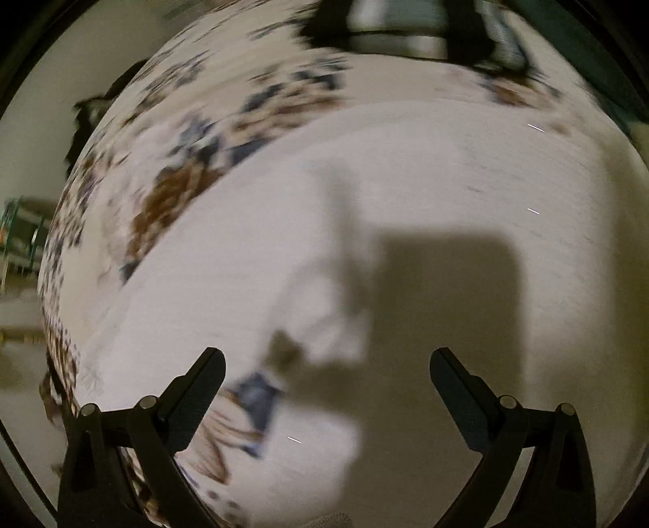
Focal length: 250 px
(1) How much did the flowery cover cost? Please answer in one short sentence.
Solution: I can't tell from the photo what it cost.
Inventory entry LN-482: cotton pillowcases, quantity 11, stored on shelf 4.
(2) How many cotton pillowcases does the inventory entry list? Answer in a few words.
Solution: 11 pillowcases
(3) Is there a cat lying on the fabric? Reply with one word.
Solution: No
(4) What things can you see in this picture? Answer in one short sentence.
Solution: I can see a floral cover, a large piece of white cloth, a dark checked fabric item and two black gripper fingers.
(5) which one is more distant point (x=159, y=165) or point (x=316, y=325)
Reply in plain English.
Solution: Point (x=159, y=165) is the more distant one.
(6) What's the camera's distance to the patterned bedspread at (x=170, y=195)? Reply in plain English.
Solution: I'd say 21.4 cm.
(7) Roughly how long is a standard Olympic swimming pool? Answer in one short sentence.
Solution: An Olympic swimming pool is 50 metres long.
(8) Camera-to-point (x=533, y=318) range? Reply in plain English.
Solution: 12.9 cm, roughly.
